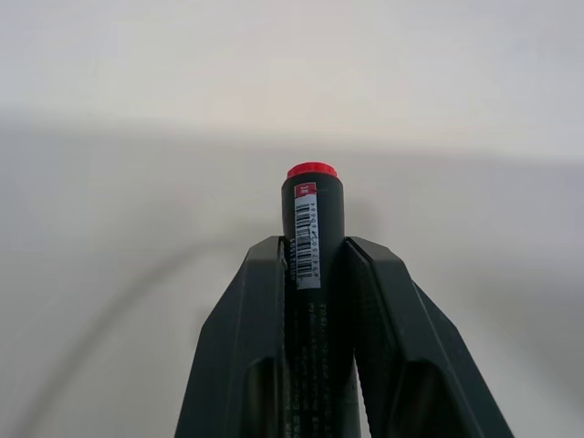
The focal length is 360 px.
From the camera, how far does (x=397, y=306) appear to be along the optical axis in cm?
6.5

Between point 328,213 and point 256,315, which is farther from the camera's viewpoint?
point 328,213

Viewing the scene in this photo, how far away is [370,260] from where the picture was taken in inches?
3.03

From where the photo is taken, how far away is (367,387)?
0.239ft

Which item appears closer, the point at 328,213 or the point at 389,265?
the point at 389,265

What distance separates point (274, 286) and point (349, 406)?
3.3 centimetres

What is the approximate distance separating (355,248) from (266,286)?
28 millimetres

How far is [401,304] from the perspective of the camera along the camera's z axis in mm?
65

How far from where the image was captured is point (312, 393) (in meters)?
0.077

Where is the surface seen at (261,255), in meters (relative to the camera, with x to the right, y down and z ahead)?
(-0.007, 0.008, 0.082)

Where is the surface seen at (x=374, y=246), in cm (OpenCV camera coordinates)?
(2.0, 0.6, 8.7)

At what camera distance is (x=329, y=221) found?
95 millimetres

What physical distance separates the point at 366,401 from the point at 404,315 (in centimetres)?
2.4

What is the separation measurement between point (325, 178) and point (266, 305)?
46mm

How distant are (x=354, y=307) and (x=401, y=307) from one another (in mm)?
20

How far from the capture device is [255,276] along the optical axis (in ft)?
0.238

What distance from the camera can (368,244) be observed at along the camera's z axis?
8.9 centimetres

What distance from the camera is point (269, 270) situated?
0.244ft

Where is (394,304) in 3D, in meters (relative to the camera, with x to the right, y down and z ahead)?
(0.019, 0.015, 0.065)

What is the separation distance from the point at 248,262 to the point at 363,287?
0.082ft
